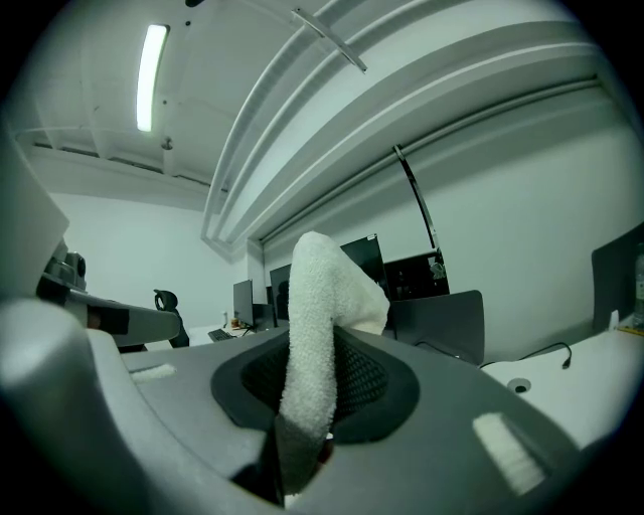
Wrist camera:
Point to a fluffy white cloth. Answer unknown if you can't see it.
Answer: 319,302
